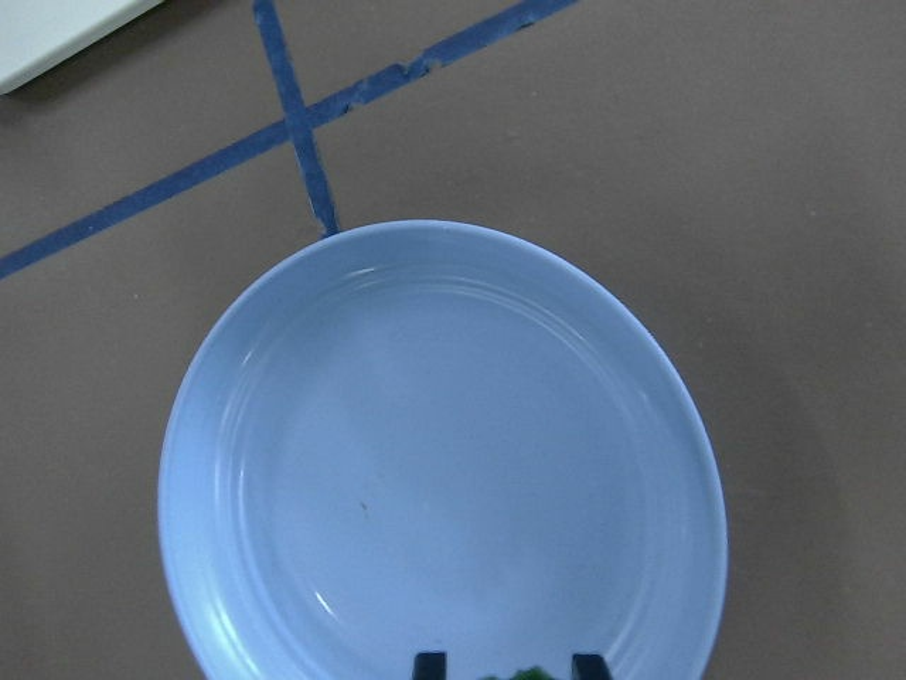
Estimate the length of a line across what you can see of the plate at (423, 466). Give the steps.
Physical size ≈ 19.5 cm
Edges: (163, 450), (711, 450)
Size in pixels = 711 - 163 = 548 px
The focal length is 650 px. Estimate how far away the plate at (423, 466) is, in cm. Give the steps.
Depth = focal length · physical size / size in pixels = 650 · 19.5 / 548 = 23.1 cm
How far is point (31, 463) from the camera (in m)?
0.30
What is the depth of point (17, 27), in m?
0.30
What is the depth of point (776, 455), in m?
0.21
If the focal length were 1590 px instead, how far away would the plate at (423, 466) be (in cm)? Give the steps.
Depth = focal length · physical size / size in pixels = 1590 · 19.5 / 548 = 56.6 cm
